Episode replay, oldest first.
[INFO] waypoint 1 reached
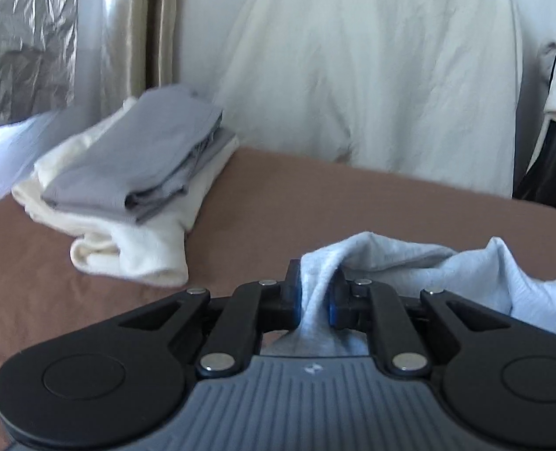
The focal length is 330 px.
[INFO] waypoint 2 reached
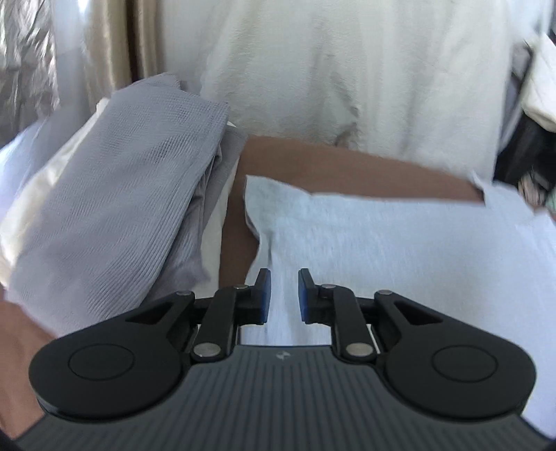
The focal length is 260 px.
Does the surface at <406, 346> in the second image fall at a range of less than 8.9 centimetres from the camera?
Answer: yes
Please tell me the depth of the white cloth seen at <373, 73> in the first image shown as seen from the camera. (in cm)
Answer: 67.9
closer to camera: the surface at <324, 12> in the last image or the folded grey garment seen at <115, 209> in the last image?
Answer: folded grey garment seen at <115, 209> in the last image
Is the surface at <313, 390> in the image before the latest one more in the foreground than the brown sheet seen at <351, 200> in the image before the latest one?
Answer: yes
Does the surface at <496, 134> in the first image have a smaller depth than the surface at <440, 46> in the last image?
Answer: no
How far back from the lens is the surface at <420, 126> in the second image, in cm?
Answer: 52.6
